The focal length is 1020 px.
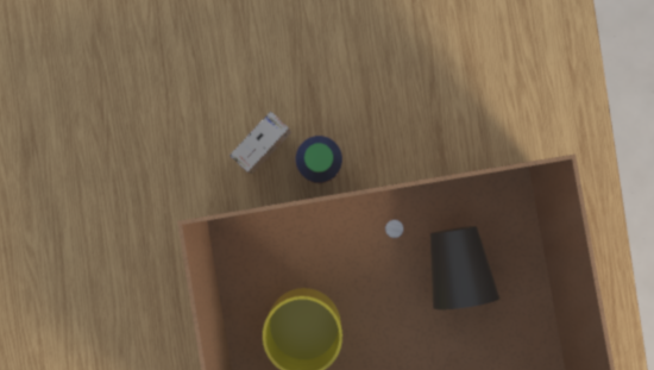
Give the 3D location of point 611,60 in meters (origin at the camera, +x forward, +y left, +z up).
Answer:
(2.012, -0.556, 0.244)

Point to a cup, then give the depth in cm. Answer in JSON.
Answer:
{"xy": [460, 270], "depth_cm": 116.0}

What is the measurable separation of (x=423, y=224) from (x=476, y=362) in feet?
0.574

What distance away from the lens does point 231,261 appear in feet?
4.041

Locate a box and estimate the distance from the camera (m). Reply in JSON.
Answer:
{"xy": [261, 143], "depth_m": 1.149}

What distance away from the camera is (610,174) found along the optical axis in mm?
1237

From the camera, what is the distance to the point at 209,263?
118.9 cm

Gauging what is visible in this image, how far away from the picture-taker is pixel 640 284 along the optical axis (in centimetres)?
200.8

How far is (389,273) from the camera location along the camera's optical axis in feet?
4.042

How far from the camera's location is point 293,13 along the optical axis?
4.061ft

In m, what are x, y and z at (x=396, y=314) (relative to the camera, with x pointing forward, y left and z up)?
(1.232, -0.083, -0.155)

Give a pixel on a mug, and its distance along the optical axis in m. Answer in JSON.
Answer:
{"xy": [302, 334], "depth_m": 1.227}

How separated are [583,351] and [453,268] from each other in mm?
164

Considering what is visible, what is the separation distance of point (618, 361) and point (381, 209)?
0.333 meters

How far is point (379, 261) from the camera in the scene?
4.043 ft

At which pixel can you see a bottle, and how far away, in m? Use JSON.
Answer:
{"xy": [319, 160], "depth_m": 1.081}

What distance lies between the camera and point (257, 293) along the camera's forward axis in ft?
4.040
